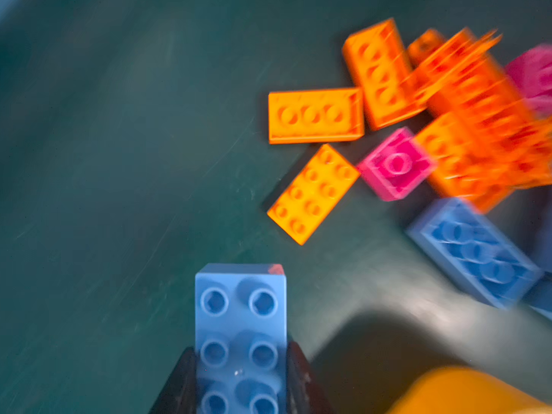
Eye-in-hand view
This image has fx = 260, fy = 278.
### Tell which is farther away: the blue brick @ (239,293) or the orange brick @ (320,115). Tell me briefly.
The orange brick, I'd say.

### How long would a straight line from the blue brick @ (239,293) to the magenta brick @ (393,169) be? Round it. Answer in a sentence.
I'd say 6 in.

### The orange brick @ (320,115): how long? Round it. Tell me briefly.
3 in end to end.

### For a 3 in opening, is the orange brick @ (320,115) narrow enough? Answer yes or no.
yes

### Estimate the camera's range to the magenta brick @ (393,169). Round it. Tell me briefly.
Around 7 in.

